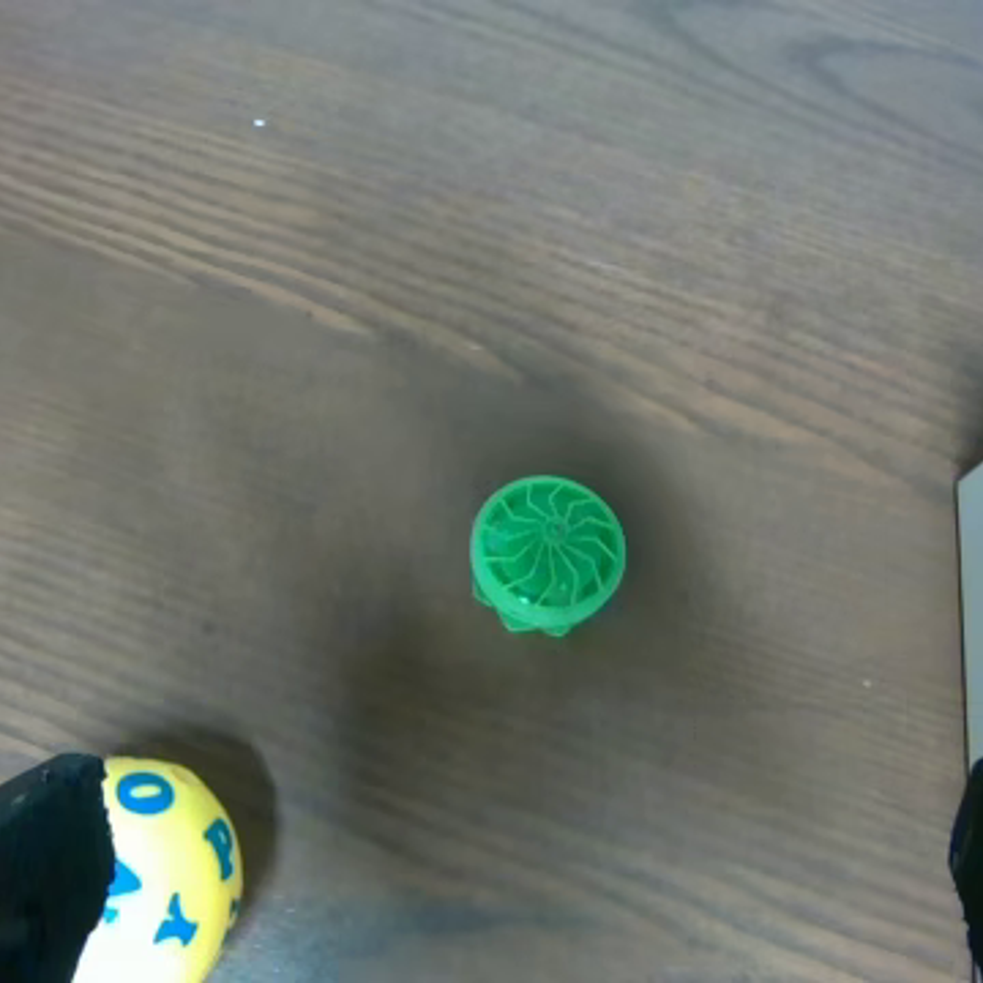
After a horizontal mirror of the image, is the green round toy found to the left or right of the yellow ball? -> left
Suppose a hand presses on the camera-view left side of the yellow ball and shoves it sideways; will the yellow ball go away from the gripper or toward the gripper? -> toward the gripper
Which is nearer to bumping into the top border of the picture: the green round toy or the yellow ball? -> the green round toy
